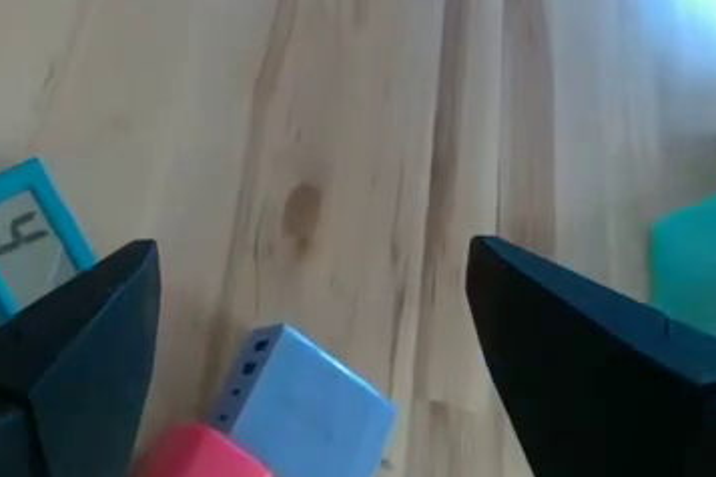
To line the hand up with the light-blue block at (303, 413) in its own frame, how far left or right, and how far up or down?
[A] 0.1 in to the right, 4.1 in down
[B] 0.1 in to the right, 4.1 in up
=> A
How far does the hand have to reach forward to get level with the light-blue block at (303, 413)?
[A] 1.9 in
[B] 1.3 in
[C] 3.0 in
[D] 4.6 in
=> C
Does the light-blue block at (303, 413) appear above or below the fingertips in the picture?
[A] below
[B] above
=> A
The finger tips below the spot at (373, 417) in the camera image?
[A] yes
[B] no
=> B
